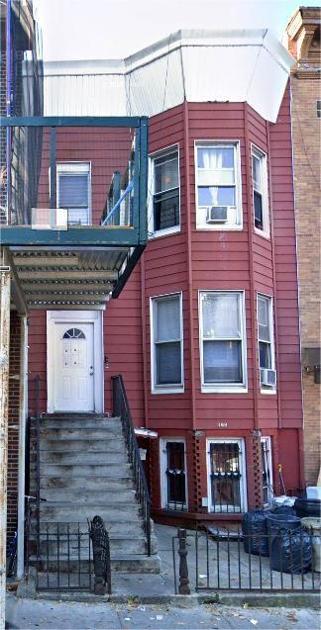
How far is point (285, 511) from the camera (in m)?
10.086
